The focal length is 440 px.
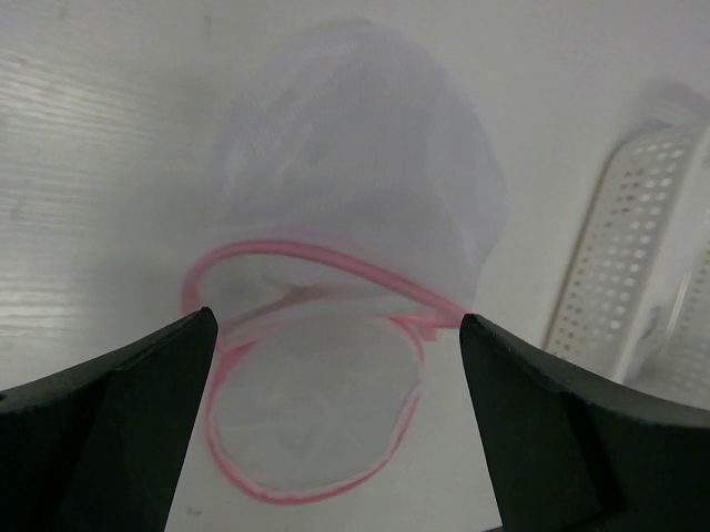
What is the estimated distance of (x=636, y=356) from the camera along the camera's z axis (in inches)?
18.42

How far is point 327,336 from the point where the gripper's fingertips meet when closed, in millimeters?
157

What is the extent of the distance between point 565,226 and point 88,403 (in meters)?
0.396

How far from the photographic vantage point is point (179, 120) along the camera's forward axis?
23.4 cm

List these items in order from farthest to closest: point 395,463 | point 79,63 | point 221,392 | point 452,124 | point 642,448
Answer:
1. point 395,463
2. point 452,124
3. point 221,392
4. point 79,63
5. point 642,448

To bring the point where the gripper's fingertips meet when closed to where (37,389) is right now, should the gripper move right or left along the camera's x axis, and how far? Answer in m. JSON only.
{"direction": "left", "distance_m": 0.054}

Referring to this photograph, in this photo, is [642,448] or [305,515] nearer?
[642,448]

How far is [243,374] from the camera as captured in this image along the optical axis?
0.282m

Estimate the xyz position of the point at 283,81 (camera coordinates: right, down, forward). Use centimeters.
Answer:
(-4.1, -11.0, 25.4)

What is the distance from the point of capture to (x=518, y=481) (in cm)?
9.8

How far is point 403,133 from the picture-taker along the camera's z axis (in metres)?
0.296

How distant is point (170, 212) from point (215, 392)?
0.384 ft

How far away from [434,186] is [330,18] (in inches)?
5.12

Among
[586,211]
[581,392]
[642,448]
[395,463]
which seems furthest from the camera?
[586,211]

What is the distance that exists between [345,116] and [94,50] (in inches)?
5.45

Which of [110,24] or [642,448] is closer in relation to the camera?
[642,448]

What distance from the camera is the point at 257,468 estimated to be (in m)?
0.302

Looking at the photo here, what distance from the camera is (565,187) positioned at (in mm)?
378

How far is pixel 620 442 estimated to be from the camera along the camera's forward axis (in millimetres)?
60

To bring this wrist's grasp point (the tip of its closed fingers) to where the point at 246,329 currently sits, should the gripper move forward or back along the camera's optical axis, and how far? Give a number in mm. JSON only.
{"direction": "forward", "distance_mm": 127}

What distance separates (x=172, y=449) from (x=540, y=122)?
0.350 meters

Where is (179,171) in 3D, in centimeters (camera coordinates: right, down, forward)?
(-9.7, -5.4, 24.0)

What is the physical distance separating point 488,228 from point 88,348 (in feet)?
0.946

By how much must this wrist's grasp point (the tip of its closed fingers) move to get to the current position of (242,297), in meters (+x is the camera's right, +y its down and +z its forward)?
(-0.063, 0.000, 0.121)

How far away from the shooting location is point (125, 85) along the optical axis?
0.721ft

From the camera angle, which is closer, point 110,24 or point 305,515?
point 110,24

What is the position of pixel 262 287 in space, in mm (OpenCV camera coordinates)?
(-58, 12, 275)
